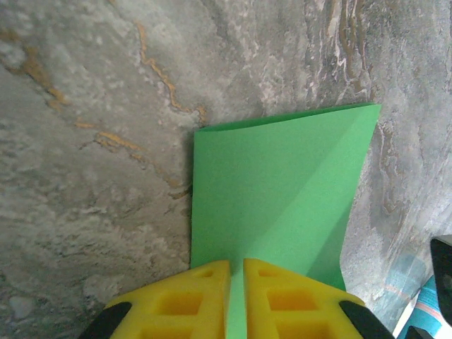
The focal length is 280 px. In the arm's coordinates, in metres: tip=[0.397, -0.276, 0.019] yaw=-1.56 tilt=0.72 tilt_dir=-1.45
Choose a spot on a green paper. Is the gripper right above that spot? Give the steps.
Green paper: at (275, 178)
Spot straight below the gripper: (230, 271)
Error right in the picture ≈ 0.018 m
Error up in the picture ≈ 0.030 m
Picture right, in the arm's axes = (cos(yaw), sin(yaw)) = (cos(-1.56), sin(-1.56)) = (0.011, -1.000)
Picture up, in the arm's axes = (-sin(yaw), cos(yaw)) = (1.000, 0.011)
Move = error right × picture right + error up × picture up = 0.018 × (0.011, -1.000) + 0.030 × (1.000, 0.011) = (0.030, -0.018) m
Target = tip + move = (0.397, -0.276) + (0.030, -0.018) = (0.427, -0.294) m
Length of the move = √(0.030² + (-0.018)²) = 0.035 m
Lined up (within 0.02 m)? 0.035 ≥ 0.02, so no
